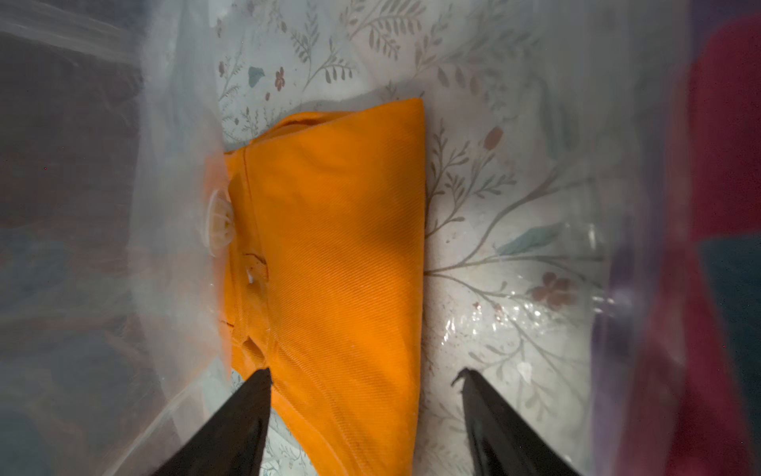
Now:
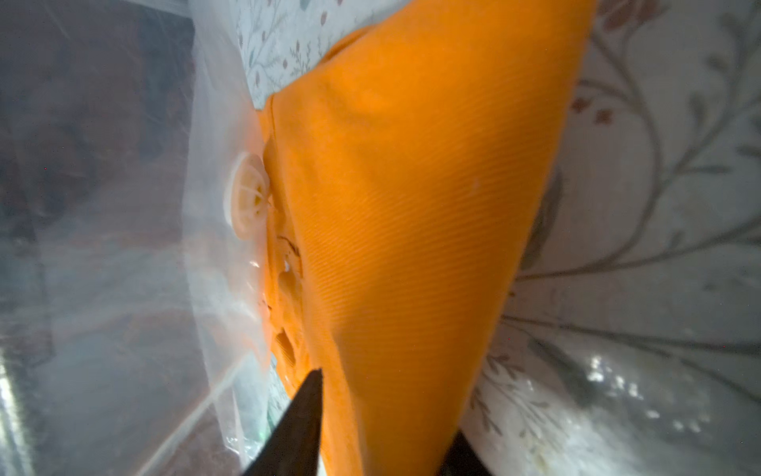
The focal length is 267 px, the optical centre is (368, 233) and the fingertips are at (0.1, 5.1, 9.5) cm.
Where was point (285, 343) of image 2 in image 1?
[252, 346]
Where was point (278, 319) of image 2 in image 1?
[241, 330]
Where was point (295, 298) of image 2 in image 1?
[262, 300]
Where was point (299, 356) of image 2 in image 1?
[267, 350]
